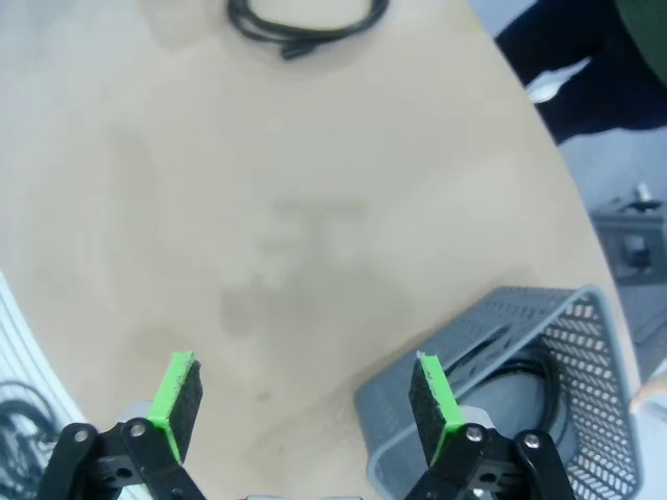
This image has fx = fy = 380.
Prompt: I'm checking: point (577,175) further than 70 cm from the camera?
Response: yep

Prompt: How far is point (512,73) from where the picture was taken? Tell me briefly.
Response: Close to 35.8 cm.

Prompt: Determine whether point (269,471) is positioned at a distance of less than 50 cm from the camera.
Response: yep

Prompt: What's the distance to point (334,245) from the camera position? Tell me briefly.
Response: Around 34.2 cm.

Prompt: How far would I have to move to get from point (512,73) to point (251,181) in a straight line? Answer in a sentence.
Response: The distance is about 30.9 cm.

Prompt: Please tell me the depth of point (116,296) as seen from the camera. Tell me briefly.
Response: Roughly 32.0 cm.

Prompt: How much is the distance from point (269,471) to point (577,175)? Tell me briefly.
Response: Straight line: 153.3 cm.

